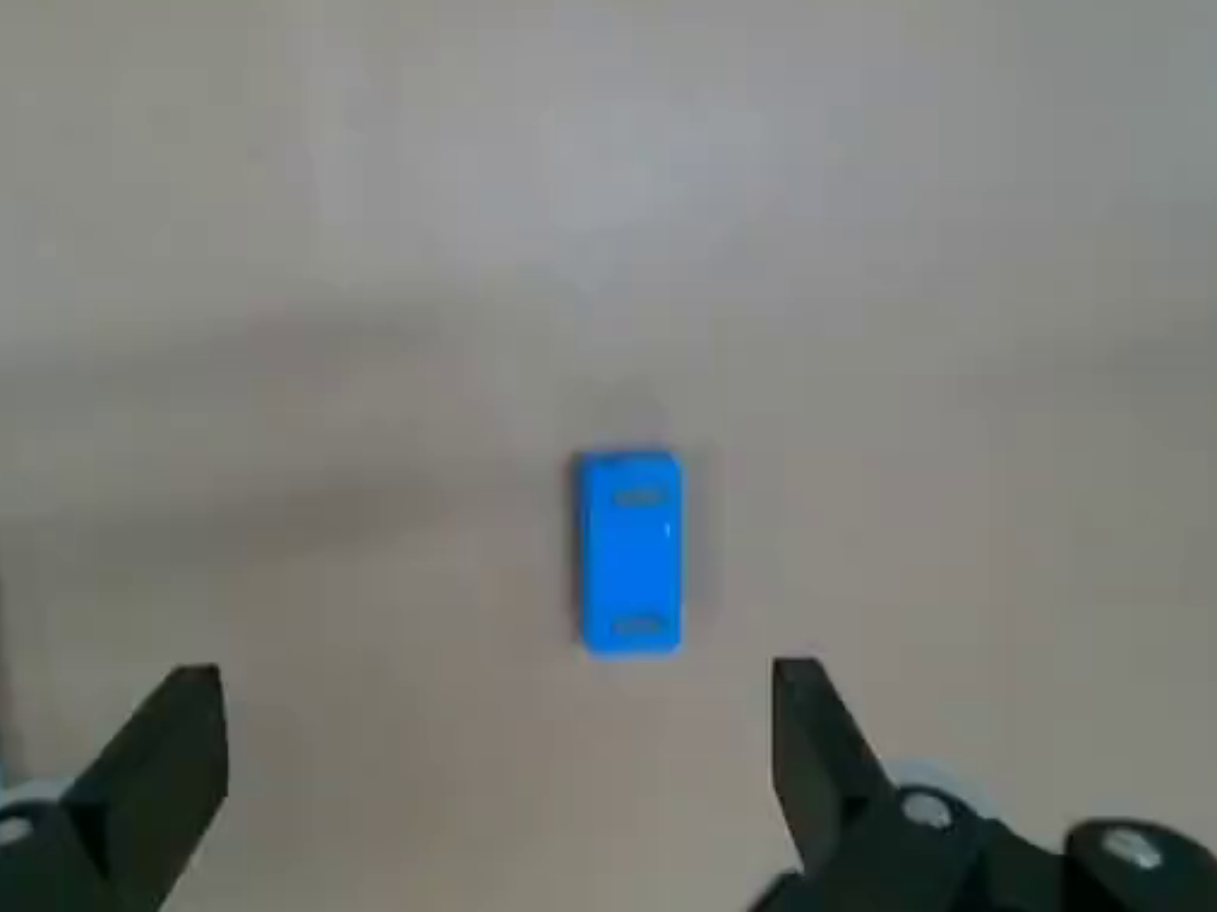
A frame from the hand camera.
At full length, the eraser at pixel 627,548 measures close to 11.2 centimetres.
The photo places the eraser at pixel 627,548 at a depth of 49.7 centimetres.
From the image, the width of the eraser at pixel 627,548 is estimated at 5.9 centimetres.
